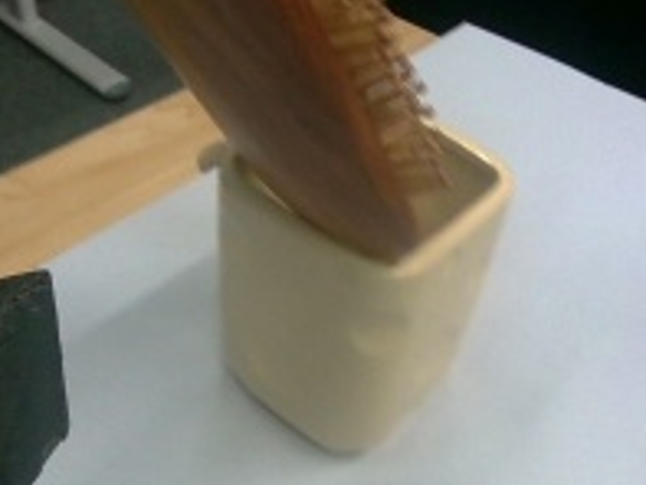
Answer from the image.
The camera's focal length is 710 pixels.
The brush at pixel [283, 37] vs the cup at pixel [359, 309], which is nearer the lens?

The brush, I think.

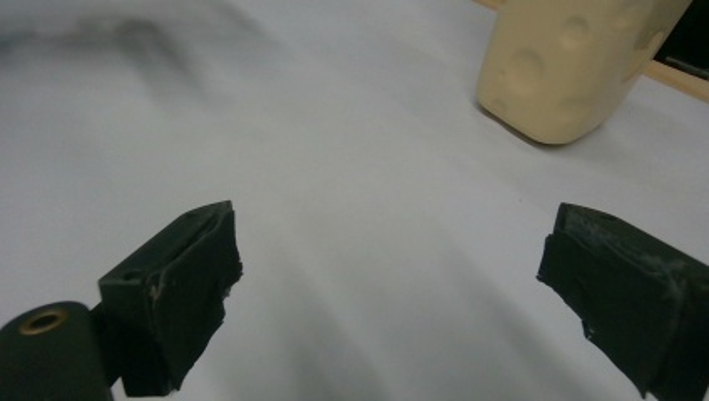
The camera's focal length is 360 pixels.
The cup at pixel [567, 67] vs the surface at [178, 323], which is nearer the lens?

The surface at [178, 323], I think.

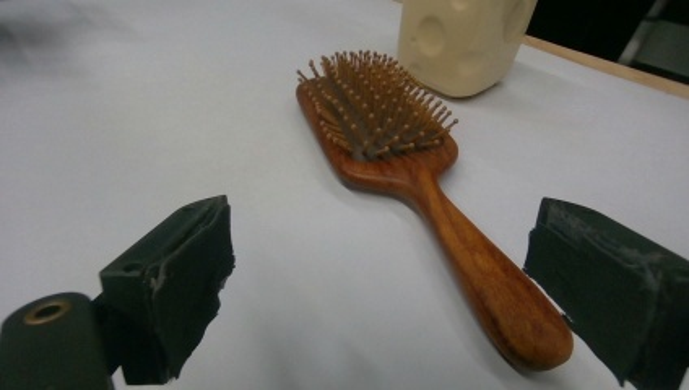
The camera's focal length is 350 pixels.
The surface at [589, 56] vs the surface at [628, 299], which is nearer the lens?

The surface at [628, 299], I think.

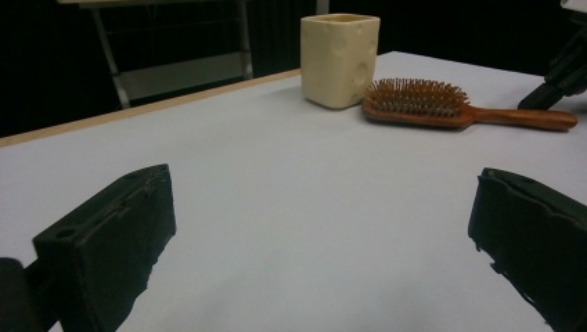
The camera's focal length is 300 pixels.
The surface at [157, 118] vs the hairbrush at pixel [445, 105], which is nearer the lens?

The hairbrush at pixel [445, 105], I think.

